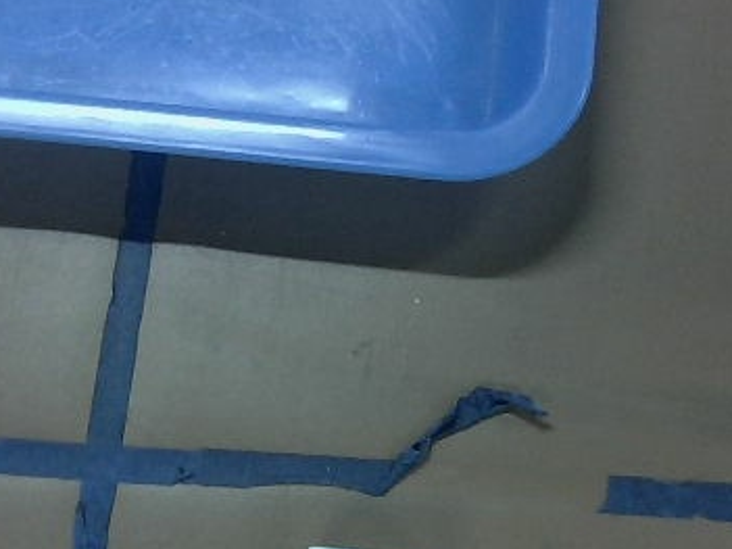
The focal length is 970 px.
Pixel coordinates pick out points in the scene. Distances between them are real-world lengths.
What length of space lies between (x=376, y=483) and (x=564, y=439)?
0.05 meters

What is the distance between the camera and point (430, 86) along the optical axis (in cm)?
29.6

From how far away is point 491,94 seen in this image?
0.29m

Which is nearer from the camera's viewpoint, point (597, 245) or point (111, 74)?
point (597, 245)

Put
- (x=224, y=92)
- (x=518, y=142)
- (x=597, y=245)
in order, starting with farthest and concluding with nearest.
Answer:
(x=224, y=92)
(x=597, y=245)
(x=518, y=142)

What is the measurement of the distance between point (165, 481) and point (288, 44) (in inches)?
5.38

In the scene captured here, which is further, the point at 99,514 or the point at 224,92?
the point at 224,92

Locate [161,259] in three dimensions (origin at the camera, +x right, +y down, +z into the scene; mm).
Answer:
(-59, -4, 281)

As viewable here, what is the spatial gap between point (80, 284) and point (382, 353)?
0.292 feet

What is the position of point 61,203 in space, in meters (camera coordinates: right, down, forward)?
(-0.089, -0.021, 0.288)

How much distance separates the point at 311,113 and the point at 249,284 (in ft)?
0.18

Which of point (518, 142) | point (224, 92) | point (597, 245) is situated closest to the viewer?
point (518, 142)

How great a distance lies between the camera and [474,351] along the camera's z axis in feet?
0.88

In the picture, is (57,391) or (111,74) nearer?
(57,391)

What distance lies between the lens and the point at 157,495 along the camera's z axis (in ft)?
0.85

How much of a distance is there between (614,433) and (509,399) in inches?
1.16

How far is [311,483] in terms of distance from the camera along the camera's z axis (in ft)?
0.84

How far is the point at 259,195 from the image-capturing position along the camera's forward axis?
0.29 m

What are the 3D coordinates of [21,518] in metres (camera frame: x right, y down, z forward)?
(-0.092, 0.065, 0.257)

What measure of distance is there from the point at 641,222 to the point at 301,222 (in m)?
0.10

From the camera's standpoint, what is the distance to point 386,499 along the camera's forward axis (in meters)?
0.26

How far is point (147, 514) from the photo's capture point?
0.841ft

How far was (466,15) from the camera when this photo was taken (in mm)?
304
